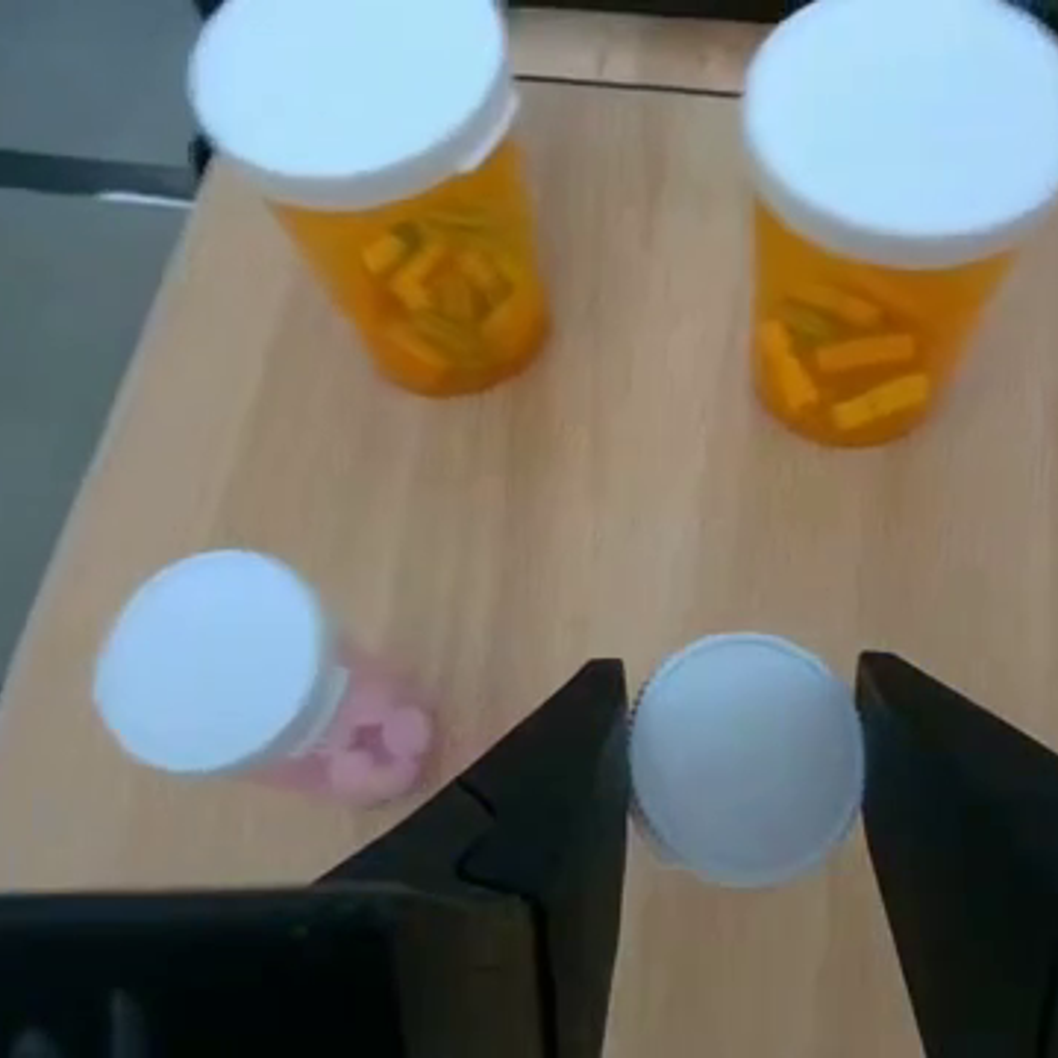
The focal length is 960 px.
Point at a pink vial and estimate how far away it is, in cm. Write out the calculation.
Pixel: (242, 692)
Endpoints: (251, 777), (287, 566)
Size in the image = √((287 - 251)² + (777 - 566)²) = 214 px
Physical size ≈ 2.4 cm
Distance from the camera = focal length · physical size / size in the image = 960 · 2.4 / 214 = 10.8 cm
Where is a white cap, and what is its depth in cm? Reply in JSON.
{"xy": [915, 98], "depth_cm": 12.5}
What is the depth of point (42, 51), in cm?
153.5
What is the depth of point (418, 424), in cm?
18.4
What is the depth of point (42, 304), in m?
1.355
